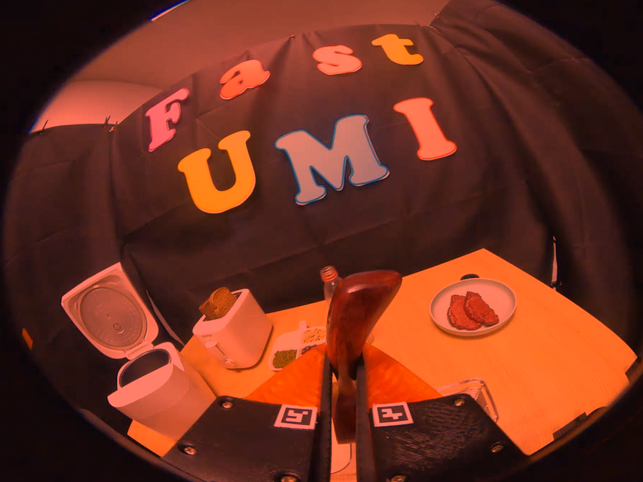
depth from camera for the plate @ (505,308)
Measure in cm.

36.1 cm.

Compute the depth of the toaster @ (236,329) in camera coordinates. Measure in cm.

49.3 cm.

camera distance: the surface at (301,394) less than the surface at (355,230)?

Yes.

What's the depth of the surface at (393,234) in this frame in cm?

79.0 cm.

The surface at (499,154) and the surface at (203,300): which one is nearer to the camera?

The surface at (499,154).

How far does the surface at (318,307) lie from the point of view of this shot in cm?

70.8 cm.

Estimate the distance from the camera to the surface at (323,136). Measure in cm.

72.9 cm.

